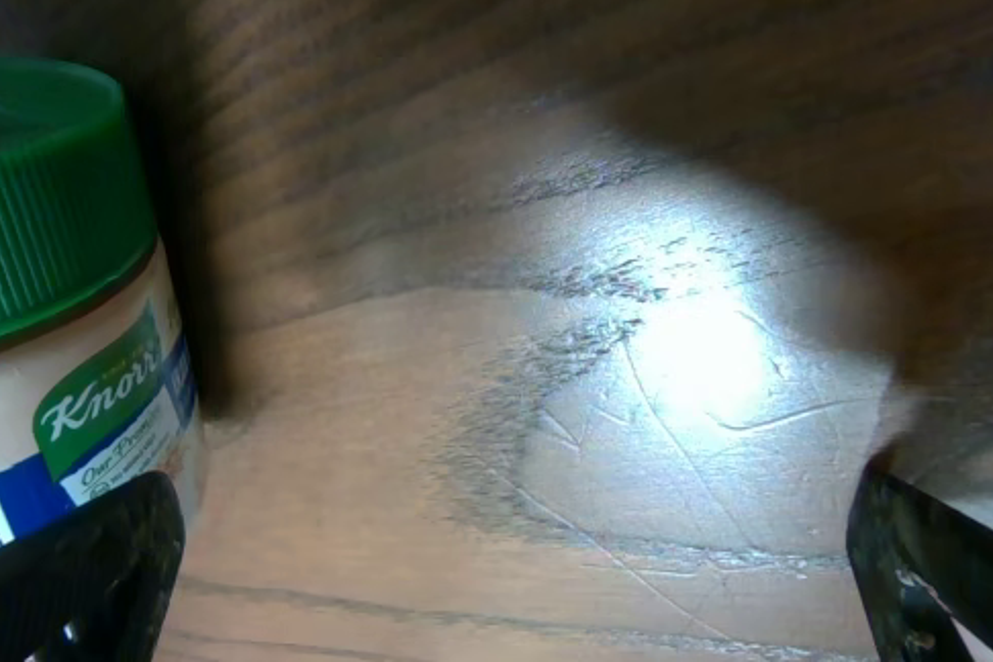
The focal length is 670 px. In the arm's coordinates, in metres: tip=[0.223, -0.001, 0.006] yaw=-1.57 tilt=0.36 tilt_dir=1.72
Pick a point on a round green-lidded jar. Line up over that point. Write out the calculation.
Round green-lidded jar: pixel (29, 405)
Going straight down, the gripper lands at: (551, 440)
Gap right in the picture: about -0.057 m
Gap up in the picture: about 0.022 m
Picture right, in the arm's axes = (cos(yaw), sin(yaw)) = (cos(-1.57), sin(-1.57)) = (0.001, -1.000)
Picture up, in the arm's axes = (-sin(yaw), cos(yaw)) = (1.000, 0.001)
Move = gap right * picture right + gap up * picture up = -0.057 * (0.001, -1.000) + 0.022 * (1.000, 0.001) = (0.022, 0.057) m
Goal = tip + move = (0.223, -0.001) + (0.022, 0.057) = (0.245, 0.056) m
Length of the move = sqrt(0.022^2 + 0.057^2) = 0.061 m
Already lined up (within 0.02 m)? 0.061 >= 0.02, so no
